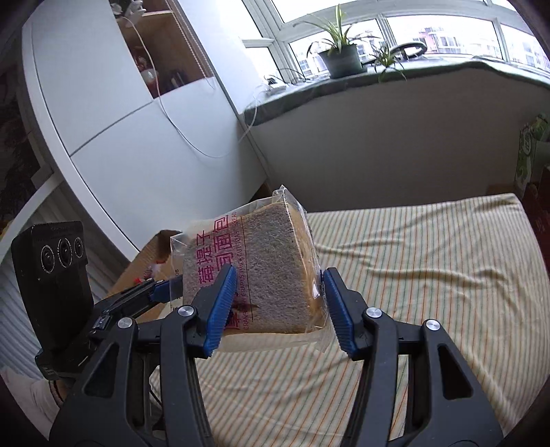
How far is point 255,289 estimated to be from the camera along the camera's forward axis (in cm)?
10.8

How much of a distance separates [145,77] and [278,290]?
91.8cm

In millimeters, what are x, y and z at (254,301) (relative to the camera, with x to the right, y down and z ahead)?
(-11, 44, 105)

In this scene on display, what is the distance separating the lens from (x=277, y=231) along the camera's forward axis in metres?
0.118

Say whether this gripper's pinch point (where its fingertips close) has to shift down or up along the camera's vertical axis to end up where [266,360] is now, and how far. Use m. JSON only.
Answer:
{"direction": "down", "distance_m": 0.142}

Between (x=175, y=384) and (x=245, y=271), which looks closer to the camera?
(x=175, y=384)

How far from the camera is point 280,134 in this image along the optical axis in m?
0.776

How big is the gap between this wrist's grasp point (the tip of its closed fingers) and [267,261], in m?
0.022

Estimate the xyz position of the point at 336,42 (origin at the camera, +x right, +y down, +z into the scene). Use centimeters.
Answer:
(20.4, -58.6, 50.9)

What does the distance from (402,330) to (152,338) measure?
0.325 feet

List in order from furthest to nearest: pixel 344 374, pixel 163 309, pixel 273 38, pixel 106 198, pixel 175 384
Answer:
pixel 273 38
pixel 106 198
pixel 163 309
pixel 344 374
pixel 175 384

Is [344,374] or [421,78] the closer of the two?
[344,374]

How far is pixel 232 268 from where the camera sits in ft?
0.369

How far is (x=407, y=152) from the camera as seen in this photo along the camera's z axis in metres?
0.585

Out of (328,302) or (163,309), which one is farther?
(163,309)

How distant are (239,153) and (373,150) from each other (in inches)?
20.06

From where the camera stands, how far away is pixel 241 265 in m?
0.118

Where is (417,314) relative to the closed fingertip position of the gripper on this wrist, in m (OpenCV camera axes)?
(0.162, 0.076, 0.056)

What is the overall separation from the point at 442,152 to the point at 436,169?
0.216ft

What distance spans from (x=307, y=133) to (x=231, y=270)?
708 millimetres

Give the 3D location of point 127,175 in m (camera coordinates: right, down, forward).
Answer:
(-0.394, -0.110, 0.454)

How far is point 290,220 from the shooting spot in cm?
11.8

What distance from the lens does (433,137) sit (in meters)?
0.504

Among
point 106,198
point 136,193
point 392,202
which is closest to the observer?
point 106,198

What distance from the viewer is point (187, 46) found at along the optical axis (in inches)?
22.83

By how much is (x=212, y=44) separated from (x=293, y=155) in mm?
613

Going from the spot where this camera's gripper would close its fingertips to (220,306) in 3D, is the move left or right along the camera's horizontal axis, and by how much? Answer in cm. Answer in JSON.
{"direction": "left", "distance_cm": 2.6}
